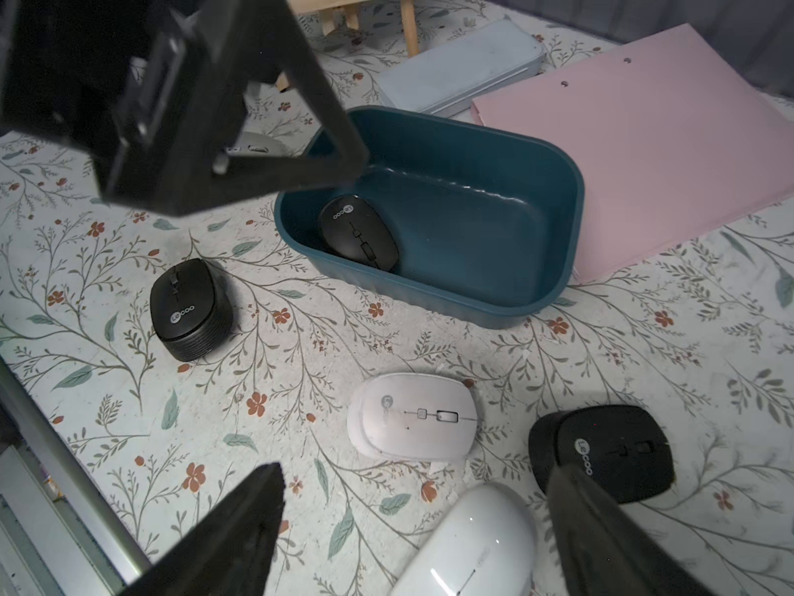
gripper to the pink folder at [683, 147] move?? left right up down fwd back

28.1 cm to the right, 5.7 cm up and 32.5 cm forward

Determine the left-right offset of the black mouse at [190, 307] from the fingertips.

19.7 cm to the left

What's the along-axis gap between the gripper tips and the black mouse at [190, 307]?

18.6 cm

